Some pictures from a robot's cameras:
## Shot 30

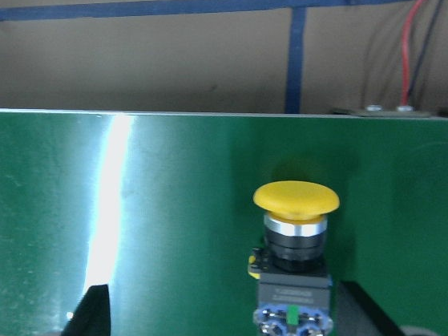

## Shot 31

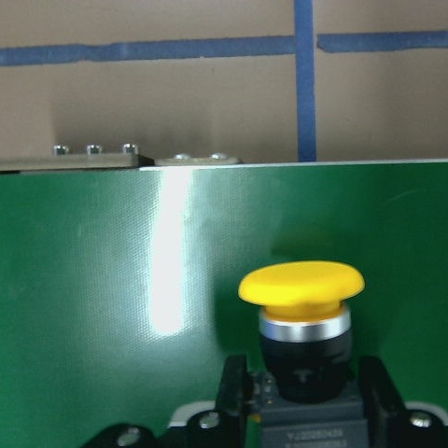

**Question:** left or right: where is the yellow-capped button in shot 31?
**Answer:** right

